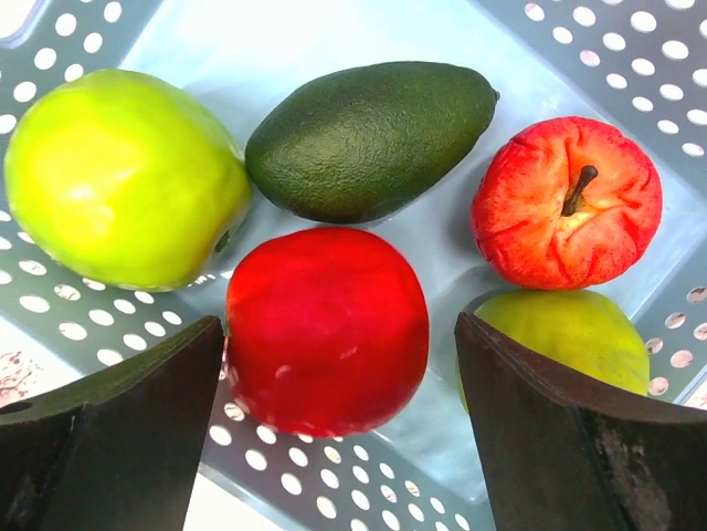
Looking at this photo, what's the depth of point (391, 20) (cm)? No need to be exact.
19 centimetres

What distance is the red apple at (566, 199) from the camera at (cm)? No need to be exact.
14 centimetres

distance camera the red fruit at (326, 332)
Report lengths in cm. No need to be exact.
13 centimetres

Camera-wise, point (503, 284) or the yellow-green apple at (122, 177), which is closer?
The yellow-green apple at (122, 177)

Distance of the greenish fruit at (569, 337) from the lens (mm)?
151 millimetres

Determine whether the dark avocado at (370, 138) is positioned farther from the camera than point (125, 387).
Yep

